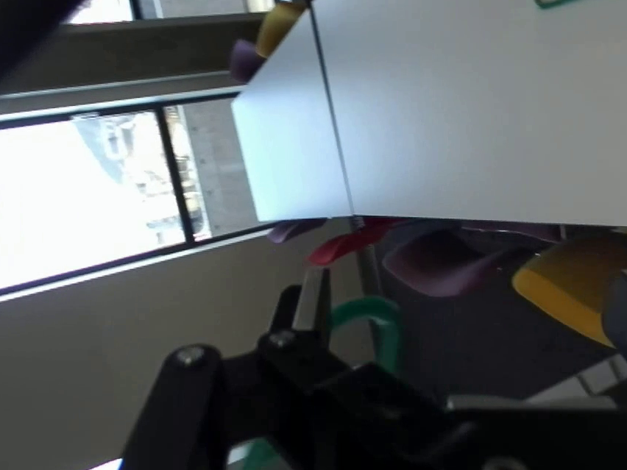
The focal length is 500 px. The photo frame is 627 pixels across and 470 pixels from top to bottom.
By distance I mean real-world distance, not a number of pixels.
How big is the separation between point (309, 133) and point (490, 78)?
1.097 meters

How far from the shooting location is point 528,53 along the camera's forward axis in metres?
0.881

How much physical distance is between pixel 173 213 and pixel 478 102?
9.277 ft

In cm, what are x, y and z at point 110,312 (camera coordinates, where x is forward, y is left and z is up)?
(324.3, 122.7, -47.6)

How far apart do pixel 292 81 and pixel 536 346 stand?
1.644 meters

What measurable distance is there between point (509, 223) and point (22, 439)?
3.098 meters

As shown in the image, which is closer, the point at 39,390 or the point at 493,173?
the point at 493,173

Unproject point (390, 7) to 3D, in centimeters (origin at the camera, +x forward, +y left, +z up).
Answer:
(126.4, -19.8, 58.3)

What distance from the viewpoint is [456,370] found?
3.065 meters

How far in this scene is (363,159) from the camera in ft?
5.363

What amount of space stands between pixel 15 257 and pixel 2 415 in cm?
91.0

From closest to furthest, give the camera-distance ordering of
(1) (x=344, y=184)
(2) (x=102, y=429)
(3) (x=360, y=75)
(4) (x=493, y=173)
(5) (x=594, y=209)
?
(5) (x=594, y=209), (4) (x=493, y=173), (3) (x=360, y=75), (1) (x=344, y=184), (2) (x=102, y=429)

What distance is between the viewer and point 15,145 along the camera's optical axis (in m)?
3.222

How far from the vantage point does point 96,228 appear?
133.67 inches

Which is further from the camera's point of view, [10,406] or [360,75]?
[10,406]

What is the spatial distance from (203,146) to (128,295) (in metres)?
1.107

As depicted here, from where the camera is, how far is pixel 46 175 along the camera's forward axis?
10.789ft

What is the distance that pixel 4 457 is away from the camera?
10.185ft

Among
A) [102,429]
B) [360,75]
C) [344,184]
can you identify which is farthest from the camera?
[102,429]

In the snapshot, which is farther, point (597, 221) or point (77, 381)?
point (77, 381)

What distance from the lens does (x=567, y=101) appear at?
2.716 ft

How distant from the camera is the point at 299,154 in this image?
2.191 m

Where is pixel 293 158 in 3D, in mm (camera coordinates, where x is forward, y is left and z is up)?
(2294, 86, 347)
